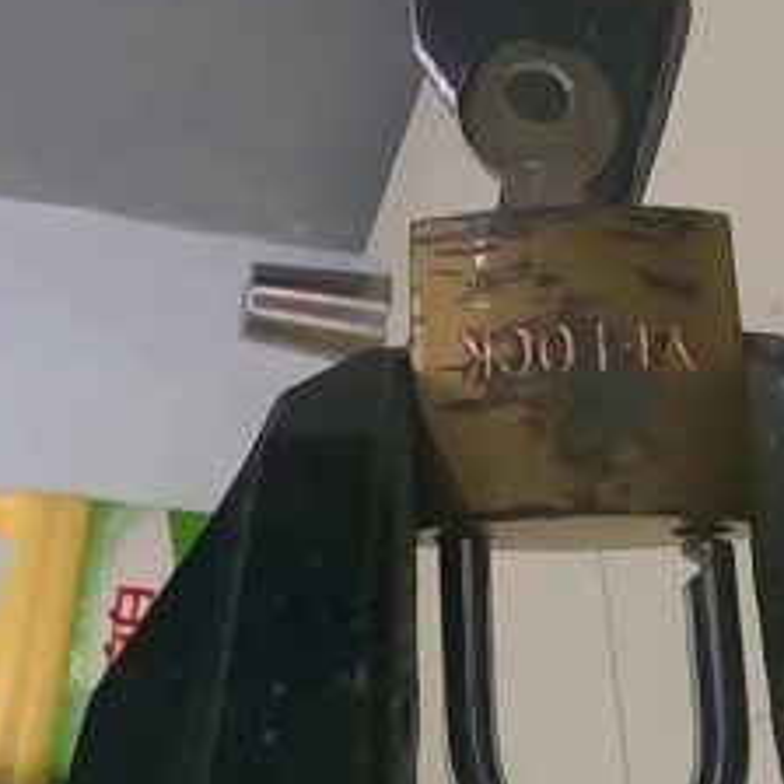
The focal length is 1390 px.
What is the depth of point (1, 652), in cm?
53.1
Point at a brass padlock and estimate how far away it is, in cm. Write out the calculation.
Position in the image: (575, 330)
Opposite edges: (414, 368), (743, 364)
Apparent size = sqrt((743 - 414)^2 + (368 - 364)^2) = 329 px
Physical size: about 2.3 cm
Distance = focal length * physical size / apparent size = 1390 * 2.3 / 329 = 9.7 cm
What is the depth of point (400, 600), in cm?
7.2
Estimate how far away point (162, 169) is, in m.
0.775
